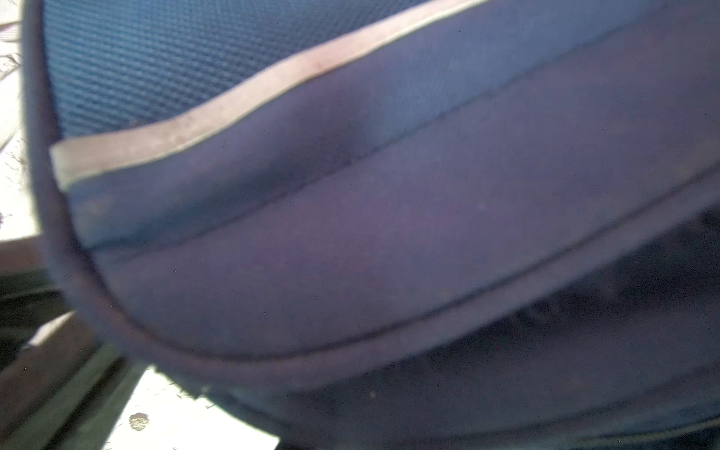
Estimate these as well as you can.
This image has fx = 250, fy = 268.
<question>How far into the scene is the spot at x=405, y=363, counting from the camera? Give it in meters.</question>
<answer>0.049</answer>
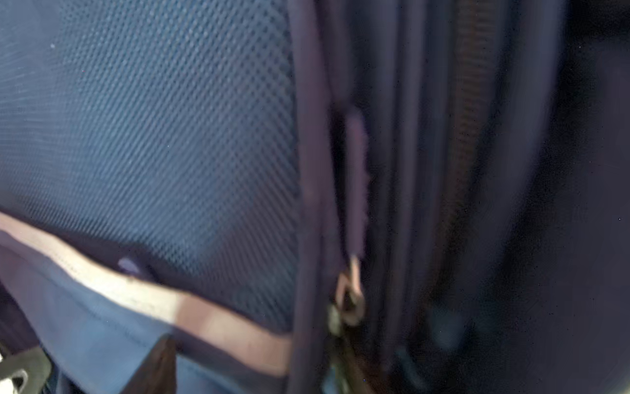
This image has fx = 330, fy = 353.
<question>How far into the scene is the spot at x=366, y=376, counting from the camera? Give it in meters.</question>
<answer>0.079</answer>
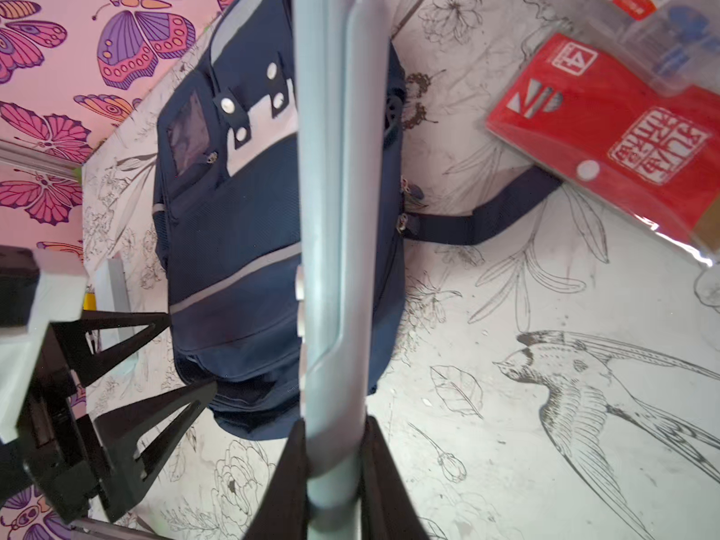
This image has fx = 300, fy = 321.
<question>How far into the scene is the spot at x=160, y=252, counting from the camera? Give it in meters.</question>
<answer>0.413</answer>
